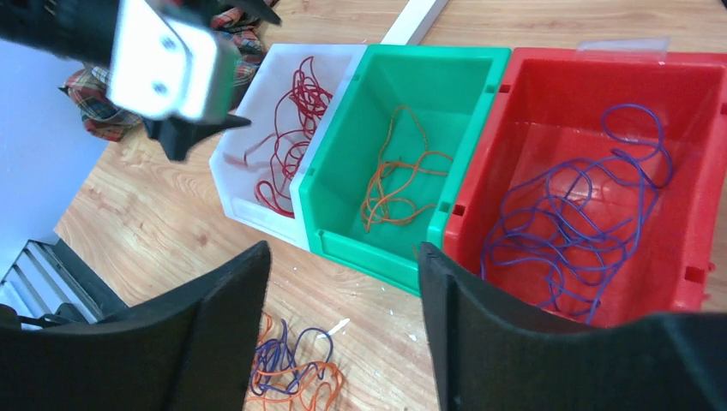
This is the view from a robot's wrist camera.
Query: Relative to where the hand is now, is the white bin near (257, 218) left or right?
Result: Pretty sure it's left.
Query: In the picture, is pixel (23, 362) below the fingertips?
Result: Yes.
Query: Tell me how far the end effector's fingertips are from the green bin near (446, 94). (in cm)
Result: 22.0 cm from the fingertips.
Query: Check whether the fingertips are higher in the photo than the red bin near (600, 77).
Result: No.
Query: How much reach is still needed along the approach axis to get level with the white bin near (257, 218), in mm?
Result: Around 136 mm to go.
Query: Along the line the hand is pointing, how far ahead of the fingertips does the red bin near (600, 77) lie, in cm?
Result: Close to 13.0 cm.
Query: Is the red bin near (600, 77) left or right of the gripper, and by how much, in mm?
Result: About 158 mm to the right, I think.
